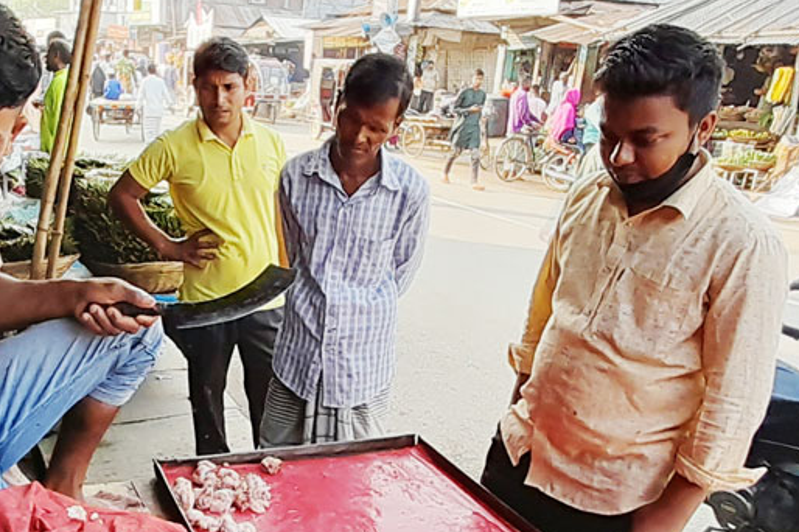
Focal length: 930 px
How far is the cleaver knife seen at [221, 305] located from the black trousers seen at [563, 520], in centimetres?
roughly 72cm
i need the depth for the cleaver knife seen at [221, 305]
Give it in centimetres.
roughly 169cm
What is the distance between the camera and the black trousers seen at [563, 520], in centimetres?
roughly 161cm
